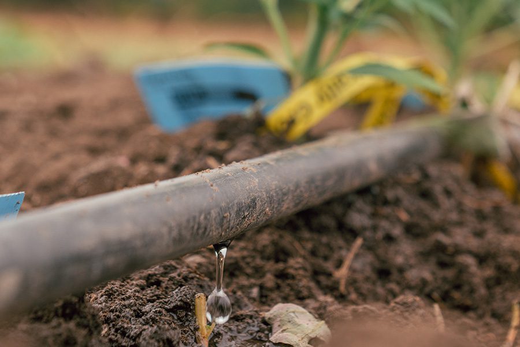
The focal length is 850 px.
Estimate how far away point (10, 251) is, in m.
0.177
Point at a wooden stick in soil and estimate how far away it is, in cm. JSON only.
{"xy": [346, 265], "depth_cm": 25.6}
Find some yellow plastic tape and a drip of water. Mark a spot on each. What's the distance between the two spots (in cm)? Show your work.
Yellow plastic tape: at (351, 92), depth ≈ 31.6 cm
Drip of water: at (218, 294), depth ≈ 21.7 cm
Offset across the image ≈ 7.6 cm
Depth offset = 31.6 − 21.7 = 9.9 cm
Distance = √(offset across the image² + depth offset²) = √(7.6² + 9.9²) = 12.5 cm
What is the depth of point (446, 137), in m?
0.335
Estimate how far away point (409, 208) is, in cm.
29.0
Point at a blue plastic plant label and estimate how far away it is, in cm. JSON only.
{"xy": [208, 89], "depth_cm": 35.3}
